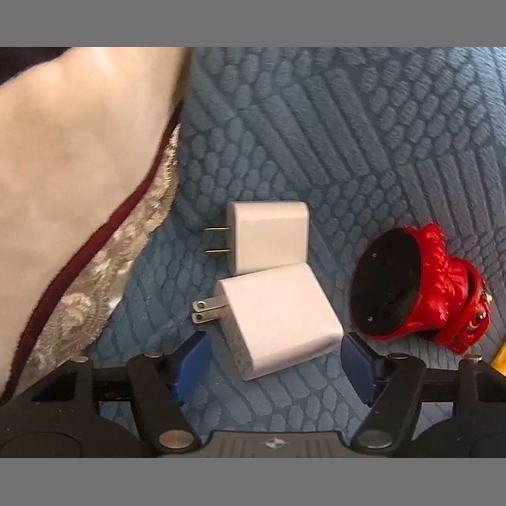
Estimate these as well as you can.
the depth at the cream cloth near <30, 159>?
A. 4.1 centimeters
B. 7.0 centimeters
B

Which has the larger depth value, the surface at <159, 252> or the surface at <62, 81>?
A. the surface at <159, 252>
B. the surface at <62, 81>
A

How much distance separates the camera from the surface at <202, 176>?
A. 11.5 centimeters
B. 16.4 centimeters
B

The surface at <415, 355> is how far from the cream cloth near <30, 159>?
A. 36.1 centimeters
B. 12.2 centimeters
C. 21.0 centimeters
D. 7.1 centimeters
C

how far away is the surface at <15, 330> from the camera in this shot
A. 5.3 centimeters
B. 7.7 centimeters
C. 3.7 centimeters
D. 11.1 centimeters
B

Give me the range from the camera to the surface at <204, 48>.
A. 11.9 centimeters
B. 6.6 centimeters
A

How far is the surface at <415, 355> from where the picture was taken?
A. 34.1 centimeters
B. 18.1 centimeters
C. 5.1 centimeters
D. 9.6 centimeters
B

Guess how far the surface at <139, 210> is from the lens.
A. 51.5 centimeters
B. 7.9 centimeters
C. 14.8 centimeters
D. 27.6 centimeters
C

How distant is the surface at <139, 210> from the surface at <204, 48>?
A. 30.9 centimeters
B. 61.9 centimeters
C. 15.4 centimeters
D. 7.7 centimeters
D

